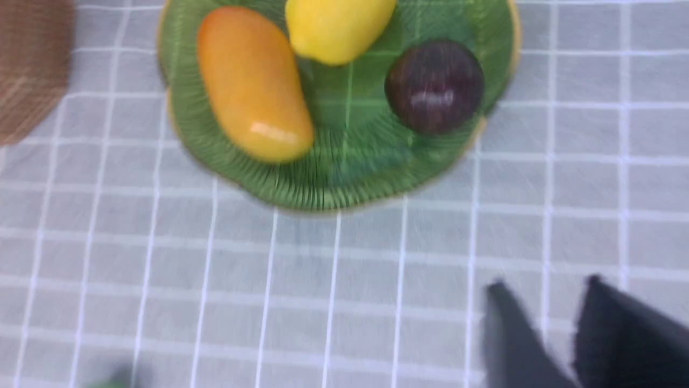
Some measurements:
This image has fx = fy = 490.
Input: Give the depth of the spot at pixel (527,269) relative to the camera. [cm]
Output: 32.7cm
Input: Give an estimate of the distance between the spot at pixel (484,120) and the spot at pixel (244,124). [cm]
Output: 15.4cm
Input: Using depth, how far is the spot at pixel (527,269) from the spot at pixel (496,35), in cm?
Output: 15.6cm
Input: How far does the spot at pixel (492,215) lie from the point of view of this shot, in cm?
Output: 33.6cm
